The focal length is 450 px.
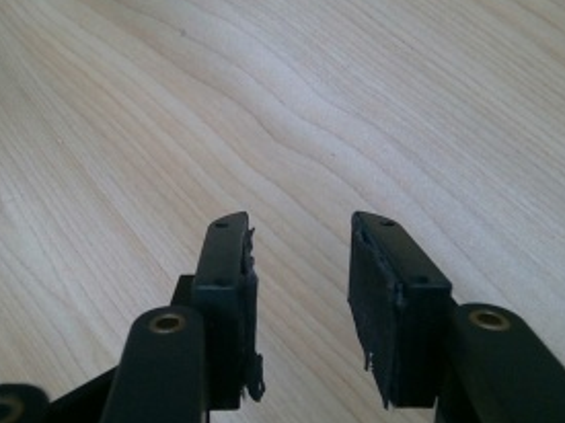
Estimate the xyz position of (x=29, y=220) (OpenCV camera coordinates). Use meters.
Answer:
(-0.108, 0.004, 0.185)

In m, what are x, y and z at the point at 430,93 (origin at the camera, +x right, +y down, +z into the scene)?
(0.062, -0.050, 0.191)

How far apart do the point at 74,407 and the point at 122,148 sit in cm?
14.7

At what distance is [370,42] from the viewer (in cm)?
19.9

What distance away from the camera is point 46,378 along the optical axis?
167mm

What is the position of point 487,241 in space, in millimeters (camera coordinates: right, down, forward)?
(78, 11, 173)

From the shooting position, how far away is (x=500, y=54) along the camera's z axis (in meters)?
0.194

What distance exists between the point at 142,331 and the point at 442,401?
0.162ft

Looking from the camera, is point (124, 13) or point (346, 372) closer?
point (346, 372)

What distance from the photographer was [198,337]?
65 millimetres

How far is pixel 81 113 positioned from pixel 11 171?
0.130 ft

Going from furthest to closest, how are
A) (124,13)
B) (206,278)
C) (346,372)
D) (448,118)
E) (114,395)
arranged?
(124,13), (448,118), (346,372), (206,278), (114,395)

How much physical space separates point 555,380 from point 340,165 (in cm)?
13.3

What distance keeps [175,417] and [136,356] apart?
0.043 ft

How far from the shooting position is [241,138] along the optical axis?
190mm

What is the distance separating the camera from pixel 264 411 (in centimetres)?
16.0

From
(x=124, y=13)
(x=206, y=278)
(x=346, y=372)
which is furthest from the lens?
(x=124, y=13)

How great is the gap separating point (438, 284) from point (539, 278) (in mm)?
119

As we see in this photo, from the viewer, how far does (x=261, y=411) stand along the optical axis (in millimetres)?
160

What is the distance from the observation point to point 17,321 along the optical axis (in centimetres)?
17.3

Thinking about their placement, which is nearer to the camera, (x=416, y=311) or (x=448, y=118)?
(x=416, y=311)

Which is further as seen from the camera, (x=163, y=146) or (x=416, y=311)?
(x=163, y=146)

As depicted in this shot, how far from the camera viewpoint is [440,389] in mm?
75
